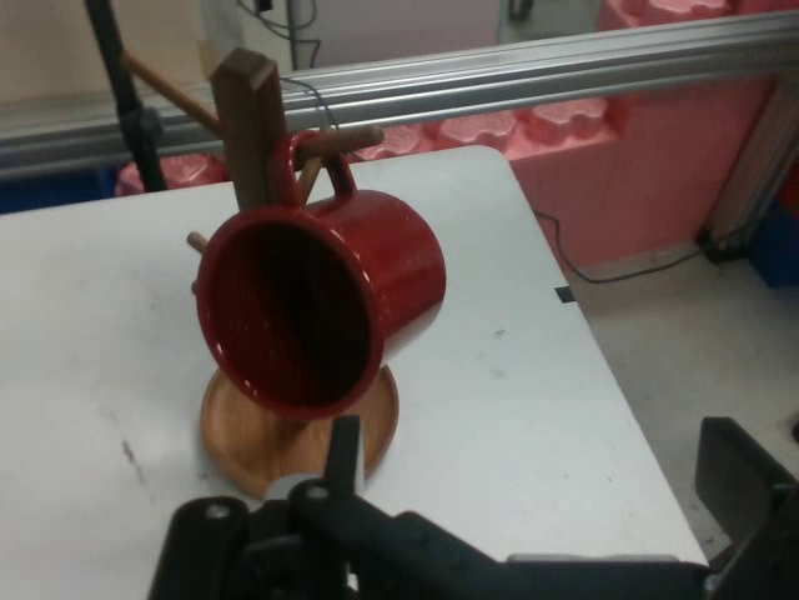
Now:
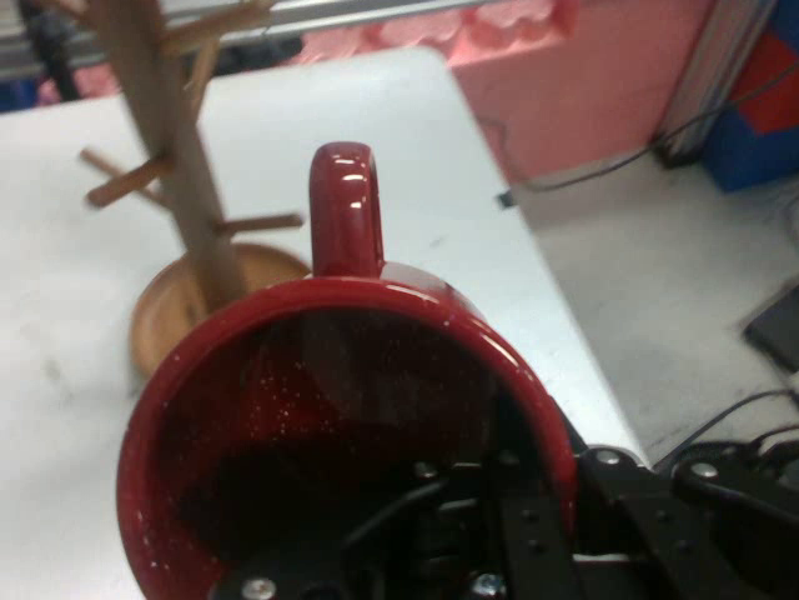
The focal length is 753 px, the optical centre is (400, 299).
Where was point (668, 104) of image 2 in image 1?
[716, 201]
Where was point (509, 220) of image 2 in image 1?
[569, 314]
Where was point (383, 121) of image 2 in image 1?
[448, 215]
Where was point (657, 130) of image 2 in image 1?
[704, 226]
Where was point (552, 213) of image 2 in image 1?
[599, 302]
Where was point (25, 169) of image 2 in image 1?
[114, 250]
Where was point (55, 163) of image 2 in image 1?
[142, 245]
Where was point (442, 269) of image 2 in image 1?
[503, 359]
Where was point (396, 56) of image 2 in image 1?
[461, 155]
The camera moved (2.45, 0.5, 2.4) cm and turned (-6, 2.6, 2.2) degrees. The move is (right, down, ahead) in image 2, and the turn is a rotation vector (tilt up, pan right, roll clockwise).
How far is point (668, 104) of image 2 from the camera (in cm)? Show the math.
Match in image 1: (716, 201)
Lens distortion: small
Corrected for the turn = (716, 201) rotated by (6, -2.6, -2.2) degrees = (677, 110)
Parallax in x = 677 - 668 = 9 px, too small to triangulate
Depth: about 142.7 cm
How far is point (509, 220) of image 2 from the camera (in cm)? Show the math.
Match in image 1: (569, 314)
Lens distortion: small
Corrected for the turn = (569, 314) rotated by (6, -2.6, -2.2) degrees = (533, 229)
Parallax in x = 533 - 509 = 24 px
Pixels from centre = 533 - 400 = 133 px
Depth = (focal length * move right - pixels from centre * move ahead) / parallax = (753 * 2.45 - 133 * 2.4) / 24 = (1844.85 - 319.2) / 24 = 1525.65 / 24 = 63.6 cm
